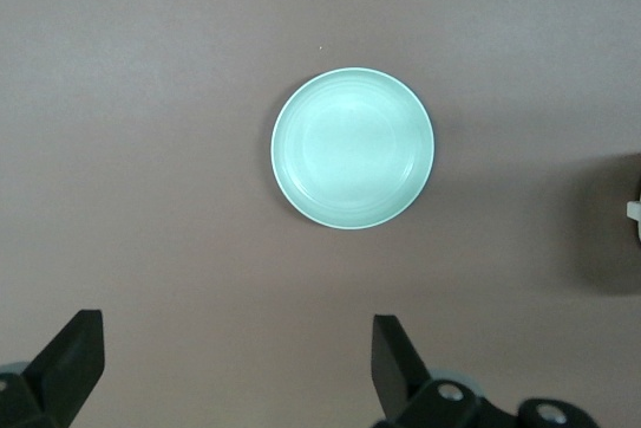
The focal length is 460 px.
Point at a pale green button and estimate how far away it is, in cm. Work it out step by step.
Position in the image: (353, 135)
Opposite edges: (272, 148), (433, 148)
Apparent size = 433 - 272 = 161 px
Actual size ≈ 18.5 cm
Depth = focal length × actual size / apparent size = 460 × 18.5 / 161 = 52.9 cm
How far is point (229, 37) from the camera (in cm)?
53.2
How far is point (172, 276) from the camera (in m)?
0.57
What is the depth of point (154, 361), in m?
0.59
